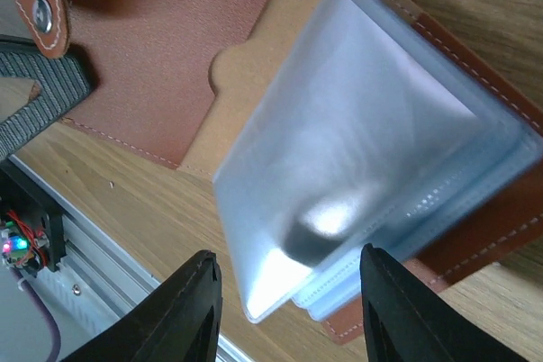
- distance from fingertips to the metal snap at pixel (40, 10): 10.0 cm
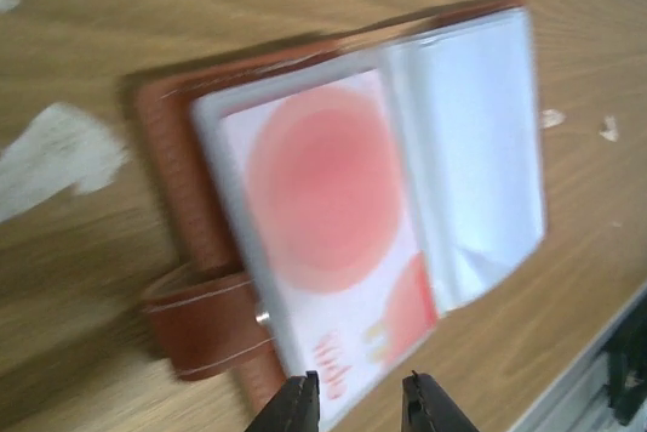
- distance from fingertips to the card holder at pixel (451, 70): 11.2 cm
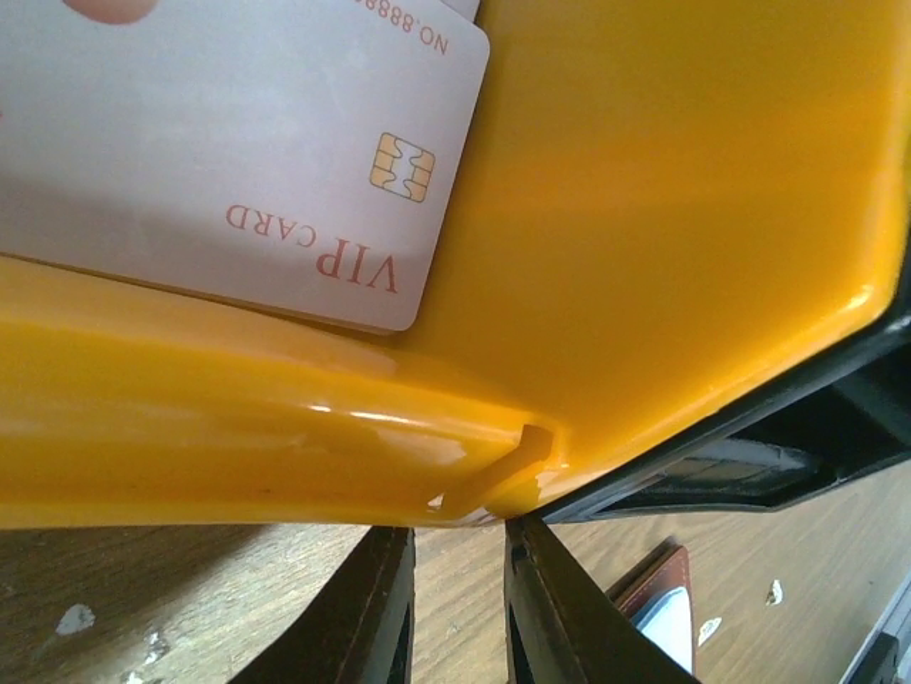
- distance from fingertips to the card at pixel (251, 153): 7.0 cm
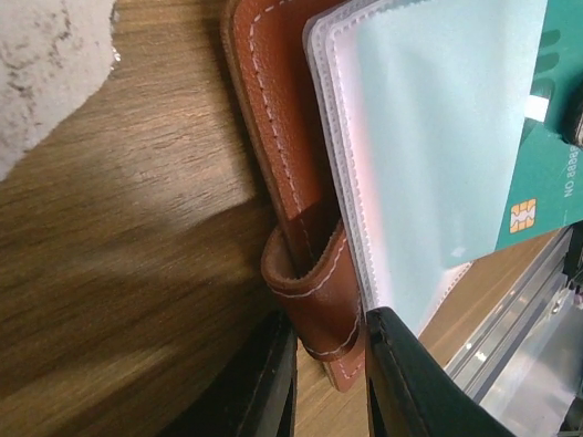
- distance from fingertips to the card holder at pixel (309, 273): 2.4 cm
